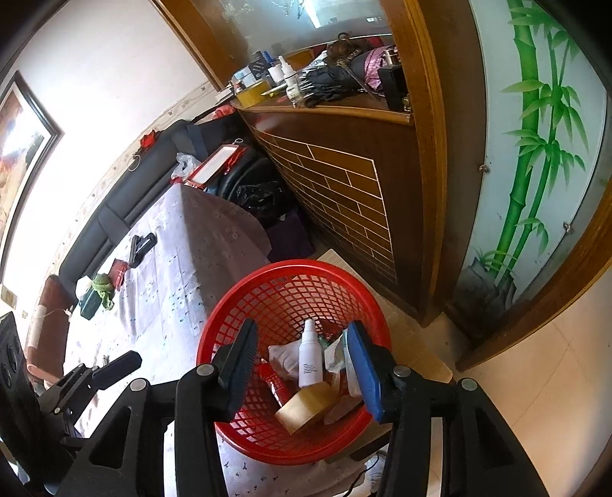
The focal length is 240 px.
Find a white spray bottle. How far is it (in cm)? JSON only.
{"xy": [310, 357], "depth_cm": 28.0}
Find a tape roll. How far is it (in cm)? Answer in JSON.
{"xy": [306, 405], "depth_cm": 21.7}
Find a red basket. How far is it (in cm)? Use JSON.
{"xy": [244, 302], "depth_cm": 27.7}
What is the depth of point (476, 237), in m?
0.444
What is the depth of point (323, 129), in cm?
41.6
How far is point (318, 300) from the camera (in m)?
0.290
